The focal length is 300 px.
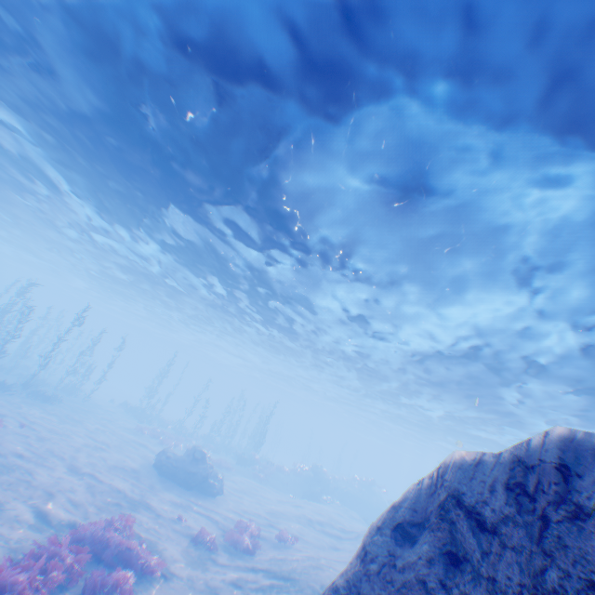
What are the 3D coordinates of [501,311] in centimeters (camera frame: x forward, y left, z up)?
(1163, -798, -56)

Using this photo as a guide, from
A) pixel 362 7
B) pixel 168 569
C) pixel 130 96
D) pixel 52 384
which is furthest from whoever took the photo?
pixel 52 384

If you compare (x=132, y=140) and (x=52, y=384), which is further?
(x=52, y=384)

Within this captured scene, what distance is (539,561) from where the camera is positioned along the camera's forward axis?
3.02 m

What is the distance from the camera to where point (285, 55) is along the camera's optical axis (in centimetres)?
672

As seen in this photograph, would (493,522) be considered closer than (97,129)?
Yes

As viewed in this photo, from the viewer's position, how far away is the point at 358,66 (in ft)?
20.8

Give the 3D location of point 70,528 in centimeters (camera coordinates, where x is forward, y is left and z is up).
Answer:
(959, 733, -745)

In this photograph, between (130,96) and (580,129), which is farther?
(130,96)

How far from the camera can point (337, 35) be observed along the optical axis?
603cm

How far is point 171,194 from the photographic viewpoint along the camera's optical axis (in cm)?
1380

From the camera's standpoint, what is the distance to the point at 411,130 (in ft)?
23.2

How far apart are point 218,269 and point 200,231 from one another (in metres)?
3.99

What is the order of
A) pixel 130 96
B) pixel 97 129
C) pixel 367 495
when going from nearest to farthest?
pixel 130 96
pixel 97 129
pixel 367 495

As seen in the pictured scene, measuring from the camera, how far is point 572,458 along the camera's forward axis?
11.3ft

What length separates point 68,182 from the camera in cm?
1709

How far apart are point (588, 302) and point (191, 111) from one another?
13.9 m

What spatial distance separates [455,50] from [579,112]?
103 inches

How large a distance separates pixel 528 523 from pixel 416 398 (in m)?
26.8

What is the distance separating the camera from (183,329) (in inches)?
1876

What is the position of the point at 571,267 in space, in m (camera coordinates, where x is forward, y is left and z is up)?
(8.59, -7.90, 0.87)

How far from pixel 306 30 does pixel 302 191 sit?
4519mm

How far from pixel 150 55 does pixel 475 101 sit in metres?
8.28
